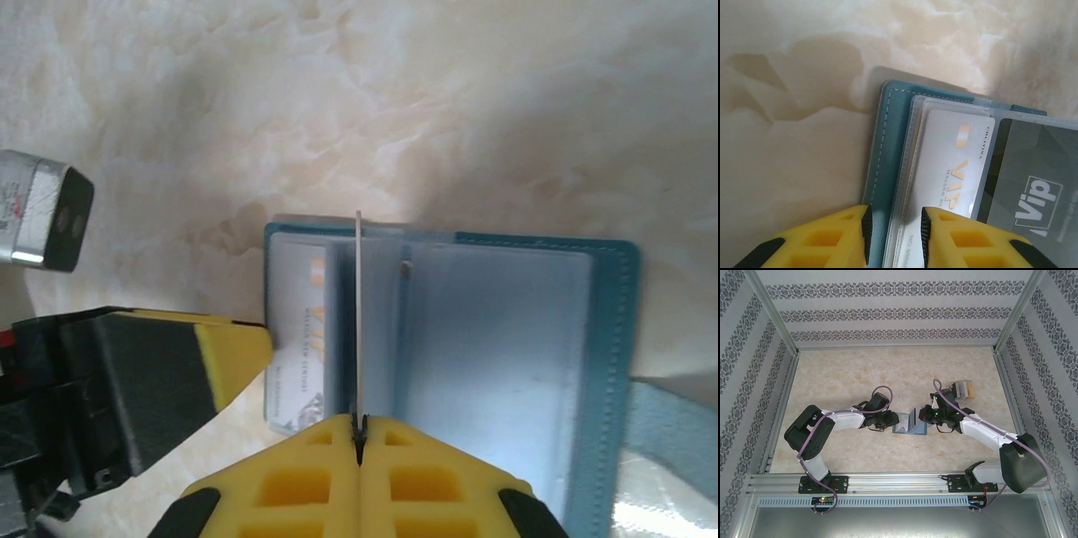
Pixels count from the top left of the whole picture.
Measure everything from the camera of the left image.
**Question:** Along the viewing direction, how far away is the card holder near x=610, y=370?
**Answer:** approximately 12.8 cm

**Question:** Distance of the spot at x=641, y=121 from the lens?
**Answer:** approximately 12.7 cm

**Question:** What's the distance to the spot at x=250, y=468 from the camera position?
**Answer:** approximately 6.9 cm

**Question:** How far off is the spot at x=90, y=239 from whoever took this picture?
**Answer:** approximately 35.5 cm

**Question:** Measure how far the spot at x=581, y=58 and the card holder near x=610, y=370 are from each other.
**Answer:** approximately 9.6 cm

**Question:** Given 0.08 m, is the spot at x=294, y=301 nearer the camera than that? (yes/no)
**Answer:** no

